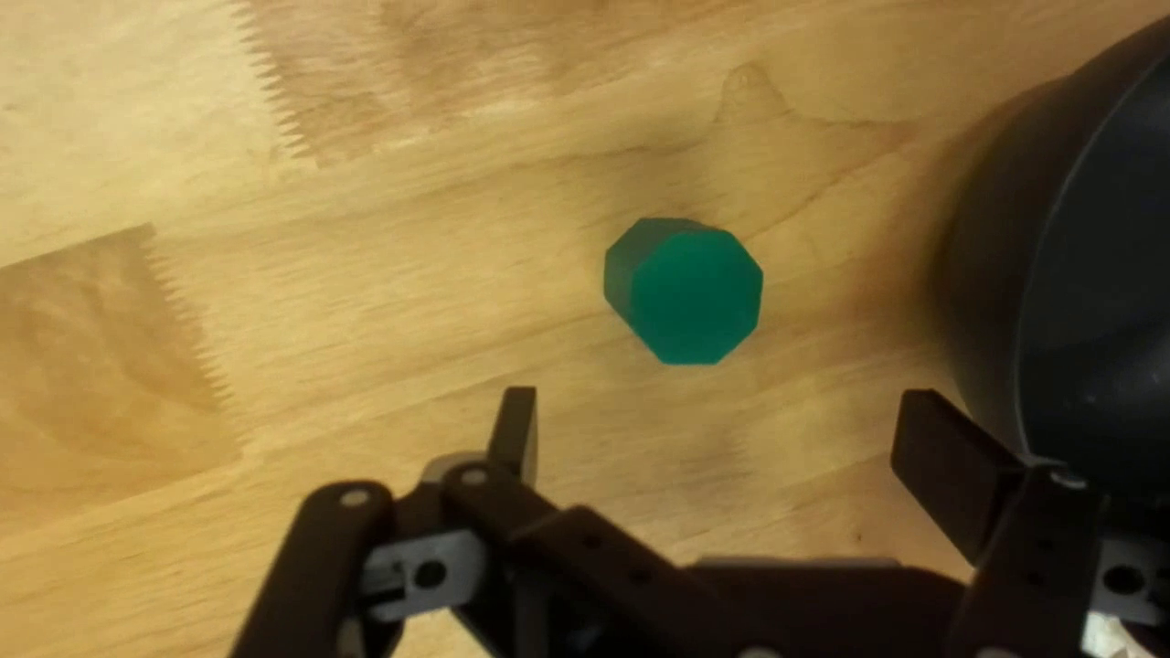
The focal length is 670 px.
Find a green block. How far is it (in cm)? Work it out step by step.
Position in the image: (684, 275)
Endpoints: (634, 331), (736, 239)
Size in pixels = sqrt((736 - 634)^2 + (331 - 239)^2) = 137 px
Actual size ≈ 3.6 cm
Distance from the camera = focal length * actual size / size in pixels = 670 * 3.6 / 137 = 17.6 cm
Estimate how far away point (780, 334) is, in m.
0.232
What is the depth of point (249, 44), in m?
0.183
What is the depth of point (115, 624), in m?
0.224
